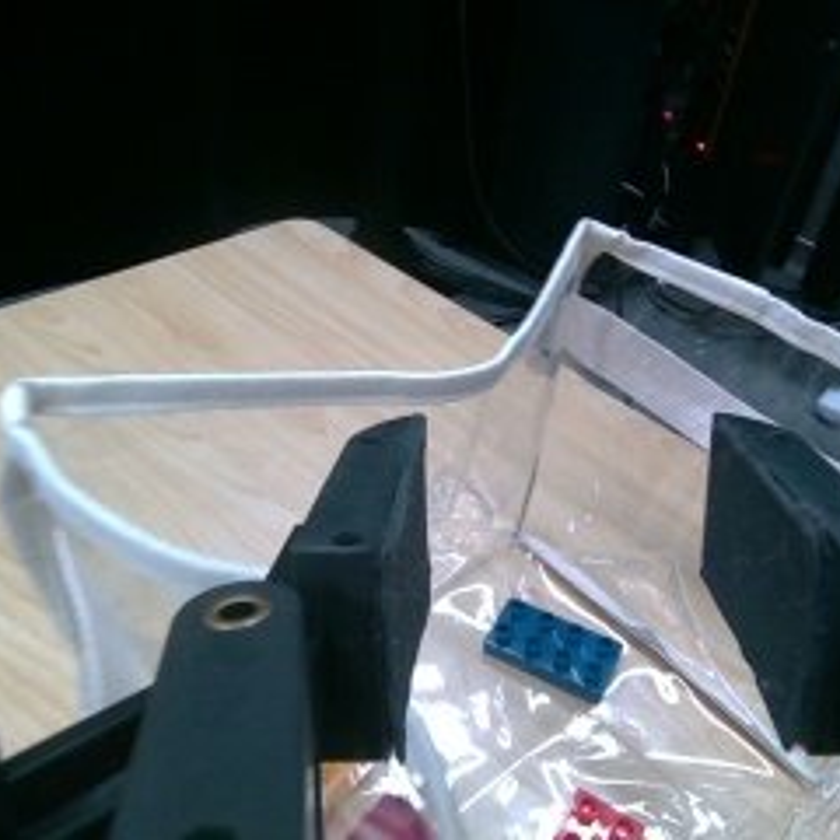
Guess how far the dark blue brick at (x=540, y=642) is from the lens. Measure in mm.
375 mm
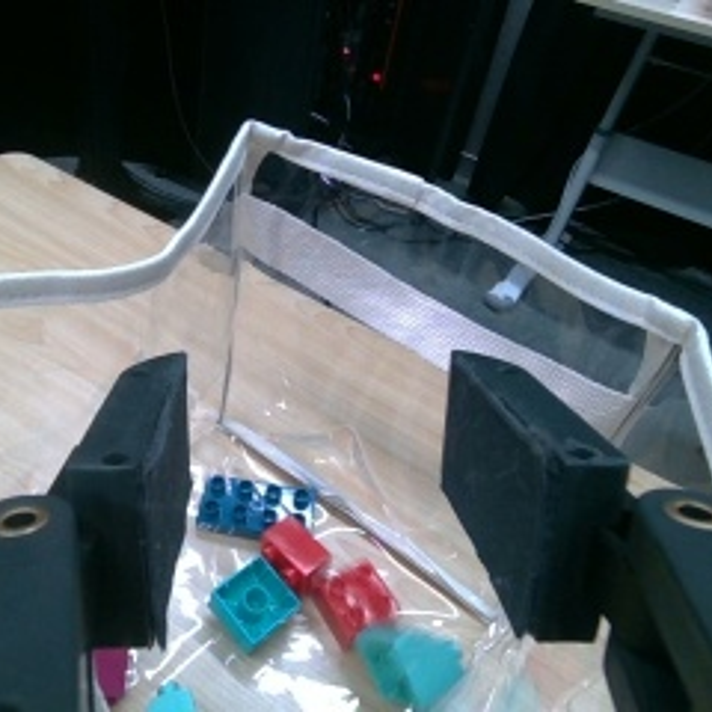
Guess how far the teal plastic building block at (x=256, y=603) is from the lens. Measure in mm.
315 mm
